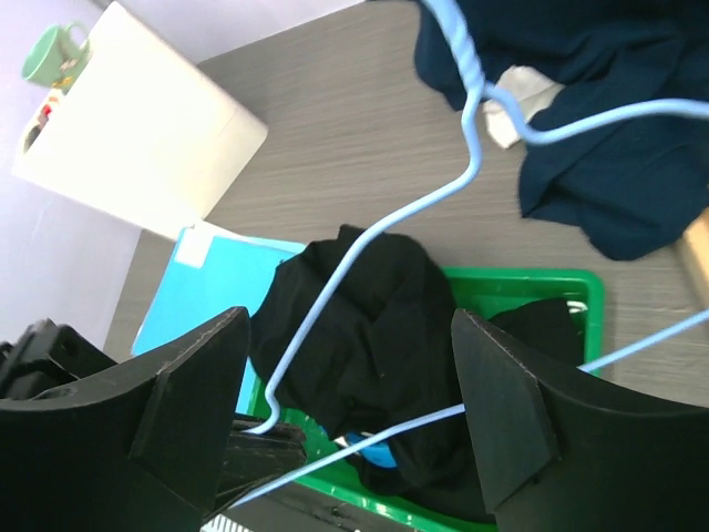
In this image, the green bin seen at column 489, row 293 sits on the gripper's right.
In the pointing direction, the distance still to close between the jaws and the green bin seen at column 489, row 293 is 7.6 inches.
